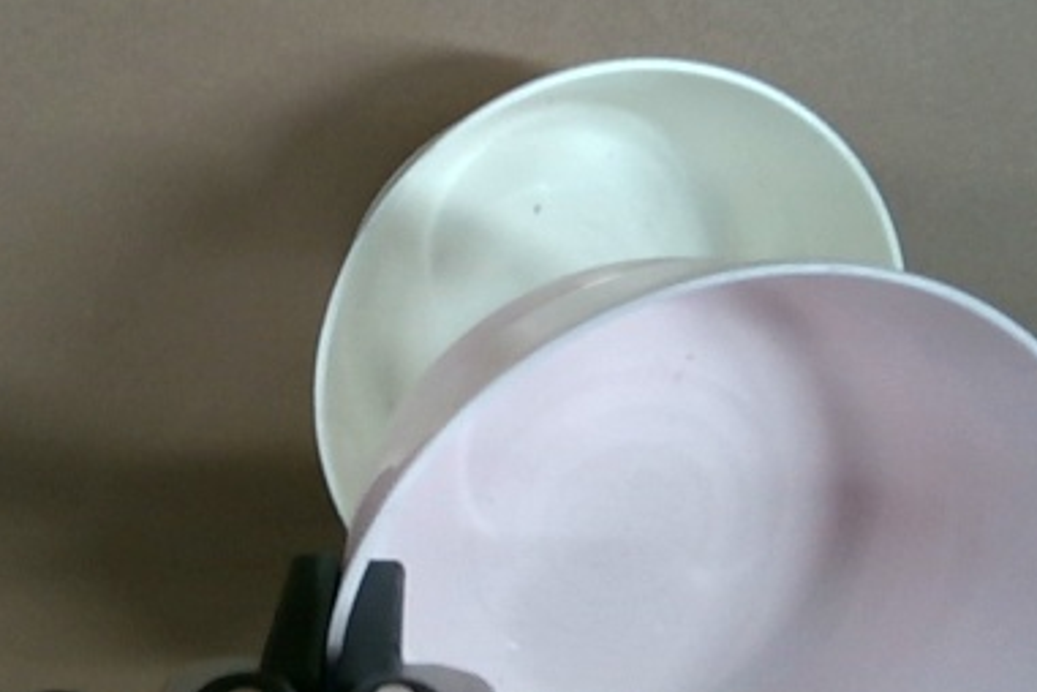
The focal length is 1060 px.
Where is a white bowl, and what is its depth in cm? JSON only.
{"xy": [578, 186], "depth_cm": 21.8}
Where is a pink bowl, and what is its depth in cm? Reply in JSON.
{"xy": [782, 551], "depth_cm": 18.1}
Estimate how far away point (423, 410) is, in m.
0.154
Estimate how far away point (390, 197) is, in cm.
20.5
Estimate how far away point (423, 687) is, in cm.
12.2
